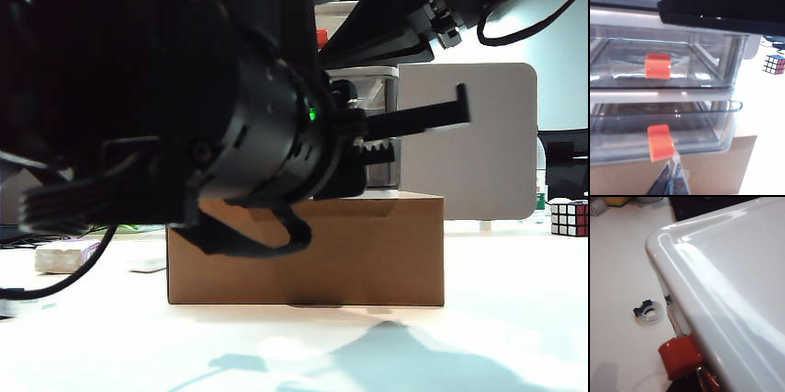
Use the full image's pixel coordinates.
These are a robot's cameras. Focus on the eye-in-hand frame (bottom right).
* **finger-to-red handle at (679, 358) gap:** 4.7 centimeters
